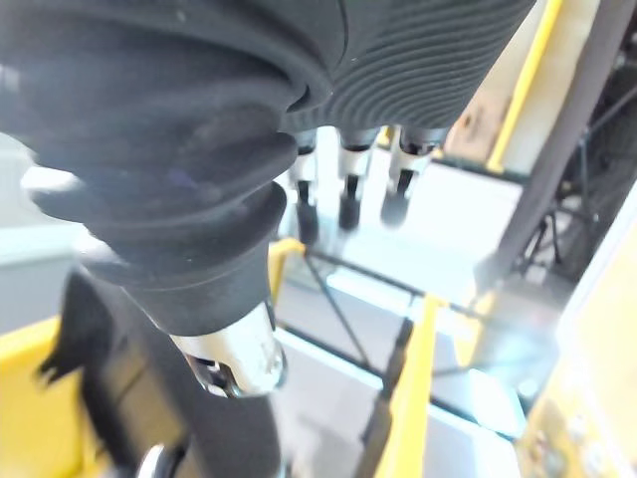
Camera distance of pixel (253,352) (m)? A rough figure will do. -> Roughly 0.10 metres.
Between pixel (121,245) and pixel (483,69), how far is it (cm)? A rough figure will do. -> Roughly 10 centimetres.
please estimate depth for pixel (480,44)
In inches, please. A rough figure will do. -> Roughly 3 inches.
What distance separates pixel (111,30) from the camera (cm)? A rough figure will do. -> Roughly 4 centimetres.
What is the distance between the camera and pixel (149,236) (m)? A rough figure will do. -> Roughly 0.06 metres.
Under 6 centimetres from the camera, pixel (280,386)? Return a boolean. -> False
